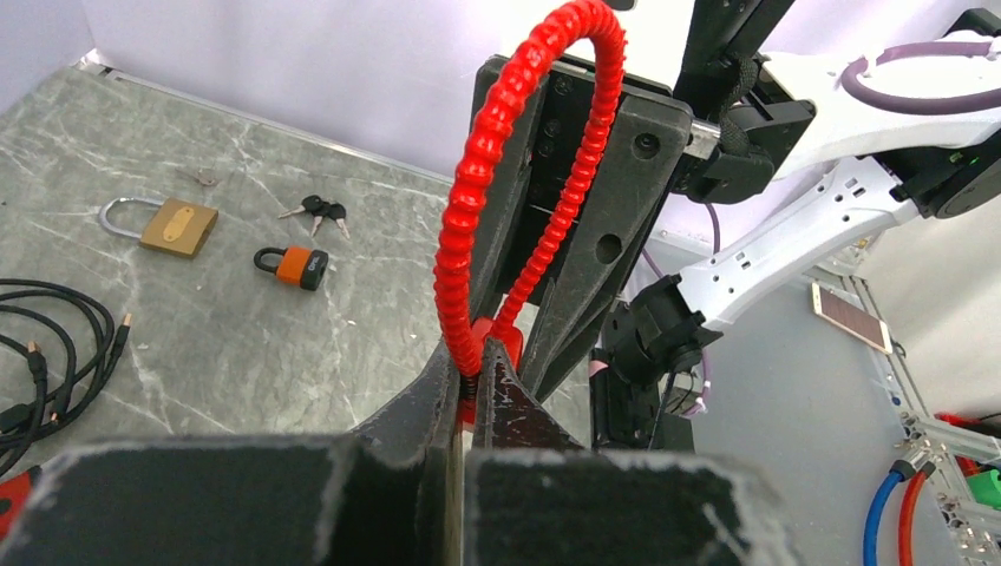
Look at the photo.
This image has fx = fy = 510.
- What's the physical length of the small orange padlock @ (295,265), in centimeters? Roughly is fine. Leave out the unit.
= 8
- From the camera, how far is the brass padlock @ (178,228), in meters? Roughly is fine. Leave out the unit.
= 0.52
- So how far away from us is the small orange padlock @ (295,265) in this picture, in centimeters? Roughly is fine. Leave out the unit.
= 54
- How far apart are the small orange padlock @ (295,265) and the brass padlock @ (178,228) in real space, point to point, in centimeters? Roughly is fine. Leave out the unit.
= 12
